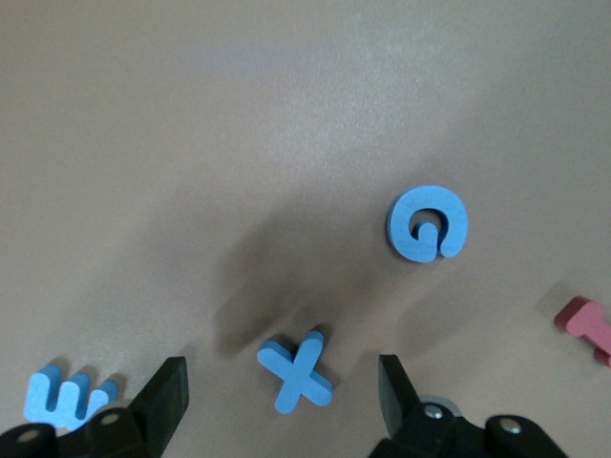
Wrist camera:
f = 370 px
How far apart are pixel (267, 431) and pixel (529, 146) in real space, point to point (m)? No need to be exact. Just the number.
0.17

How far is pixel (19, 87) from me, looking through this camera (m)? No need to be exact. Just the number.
0.15

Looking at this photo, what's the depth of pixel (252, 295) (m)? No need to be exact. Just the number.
0.16

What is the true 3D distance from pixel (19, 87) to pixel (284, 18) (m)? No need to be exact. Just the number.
0.12

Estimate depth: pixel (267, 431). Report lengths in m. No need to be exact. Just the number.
0.17

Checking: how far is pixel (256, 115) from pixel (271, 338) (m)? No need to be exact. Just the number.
0.10

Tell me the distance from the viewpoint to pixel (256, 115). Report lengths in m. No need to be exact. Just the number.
0.15

